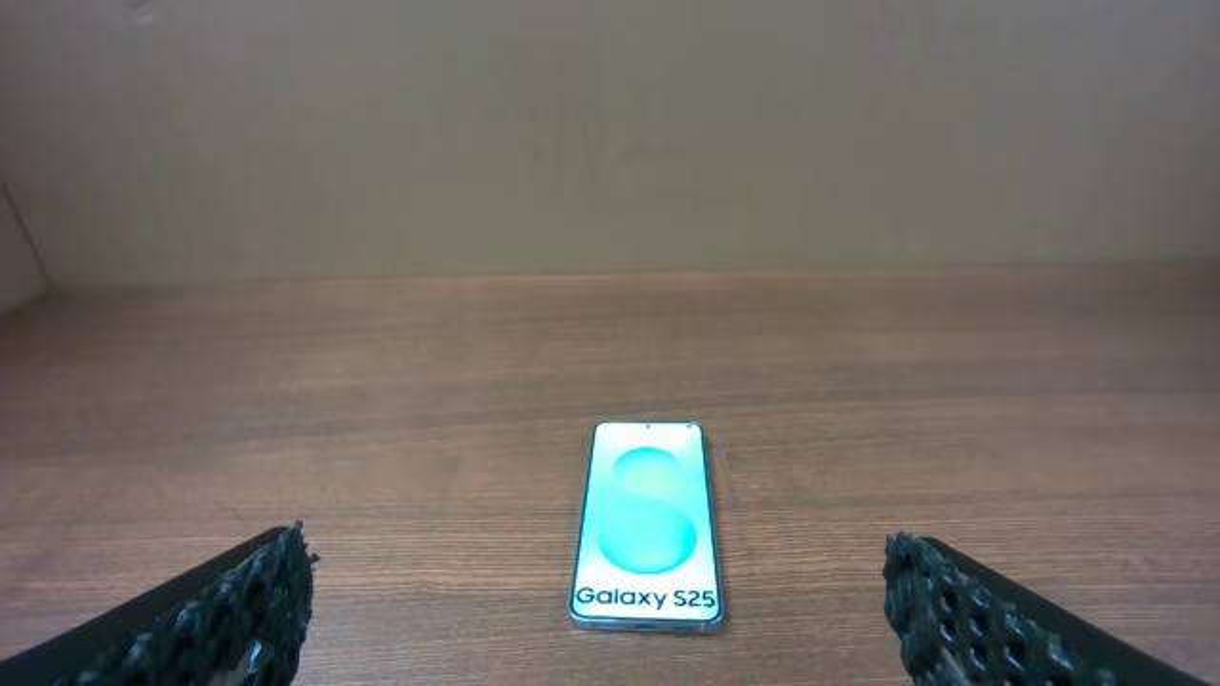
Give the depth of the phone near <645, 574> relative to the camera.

293 millimeters or so.

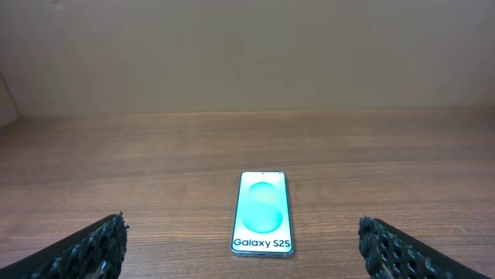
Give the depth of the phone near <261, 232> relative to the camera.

296 millimeters or so.

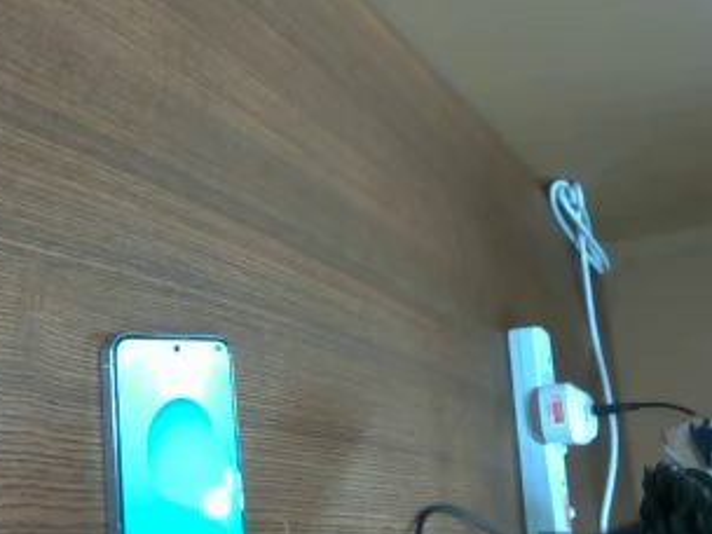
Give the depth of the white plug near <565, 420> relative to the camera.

624 millimeters or so.

